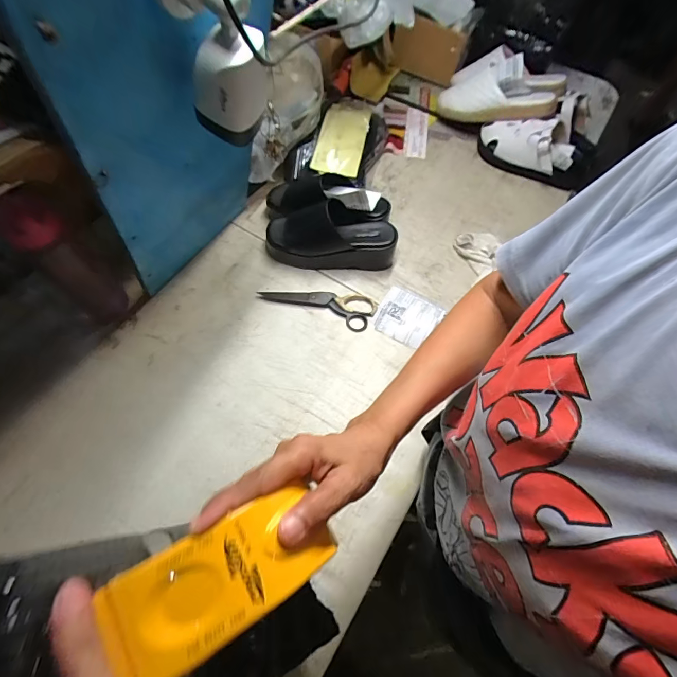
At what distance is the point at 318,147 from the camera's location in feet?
2.423

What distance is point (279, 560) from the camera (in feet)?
0.724

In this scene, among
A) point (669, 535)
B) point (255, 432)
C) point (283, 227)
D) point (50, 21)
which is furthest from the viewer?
point (283, 227)

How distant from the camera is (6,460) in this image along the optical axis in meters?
0.548

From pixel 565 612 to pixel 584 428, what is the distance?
10.5 cm

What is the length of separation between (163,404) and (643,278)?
0.600 metres

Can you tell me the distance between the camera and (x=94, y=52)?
0.267m

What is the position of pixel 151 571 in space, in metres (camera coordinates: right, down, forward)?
(-0.101, 0.126, 0.205)

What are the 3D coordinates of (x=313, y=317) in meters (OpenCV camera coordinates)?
(-0.043, -0.037, 0.654)

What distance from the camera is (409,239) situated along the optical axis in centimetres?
74.0

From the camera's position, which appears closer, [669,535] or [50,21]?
[669,535]

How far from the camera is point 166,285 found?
2.195ft

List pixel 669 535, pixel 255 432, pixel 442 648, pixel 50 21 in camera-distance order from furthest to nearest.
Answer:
1. pixel 442 648
2. pixel 255 432
3. pixel 50 21
4. pixel 669 535

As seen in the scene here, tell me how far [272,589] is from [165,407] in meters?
0.445

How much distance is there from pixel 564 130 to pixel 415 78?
0.431m

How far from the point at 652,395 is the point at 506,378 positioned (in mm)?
95

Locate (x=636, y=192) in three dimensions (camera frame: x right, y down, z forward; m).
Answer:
(0.177, -0.087, 0.224)

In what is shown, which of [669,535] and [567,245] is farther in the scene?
[567,245]

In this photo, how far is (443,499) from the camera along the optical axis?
40.3 centimetres

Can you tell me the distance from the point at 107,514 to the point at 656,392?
613 mm

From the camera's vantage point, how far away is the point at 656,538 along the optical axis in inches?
6.57

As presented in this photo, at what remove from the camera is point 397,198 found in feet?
2.592

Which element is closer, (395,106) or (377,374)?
(377,374)
